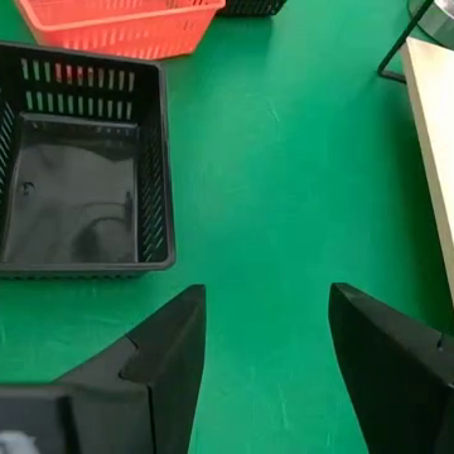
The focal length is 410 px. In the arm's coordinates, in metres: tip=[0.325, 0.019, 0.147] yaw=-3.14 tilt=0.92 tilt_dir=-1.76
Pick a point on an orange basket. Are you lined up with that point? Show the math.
Orange basket: at (140, 29)
Spot straight below the gripper: (181, 392)
Error right in the picture ≈ -0.054 m
Error up in the picture ≈ 0.249 m
Picture right, in the arm's axes = (cos(yaw), sin(yaw)) = (cos(-3.14), sin(-3.14)) = (-1.000, -0.002)
Picture up, in the arm's axes = (-sin(yaw), cos(yaw)) = (0.002, -1.000)
Move = error right * picture right + error up * picture up = -0.054 * (-1.000, -0.002) + 0.249 * (0.002, -1.000) = (0.054, -0.249) m
New position = tip + move = (0.325, 0.019) + (0.054, -0.249) = (0.379, -0.230) m
Distance to move = sqrt(0.054^2 + (-0.249)^2) = 0.255 m
Lined up (within 0.02 m)? 0.255 >= 0.02, so no
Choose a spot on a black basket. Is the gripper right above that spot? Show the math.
Black basket: at (58, 212)
Spot straight below the gripper: (181, 392)
Error right in the picture ≈ -0.088 m
Error up in the picture ≈ 0.105 m
Picture right, in the arm's axes = (cos(yaw), sin(yaw)) = (cos(-3.14), sin(-3.14)) = (-1.000, -0.002)
Picture up, in the arm's axes = (-sin(yaw), cos(yaw)) = (0.002, -1.000)
Move = error right * picture right + error up * picture up = -0.088 * (-1.000, -0.002) + 0.105 * (0.002, -1.000) = (0.088, -0.105) m
New position = tip + move = (0.325, 0.019) + (0.088, -0.105) = (0.413, -0.086) m
Distance to move = sqrt(0.088^2 + (-0.105)^2) = 0.137 m
Lined up (within 0.02 m)? 0.137 >= 0.02, so no
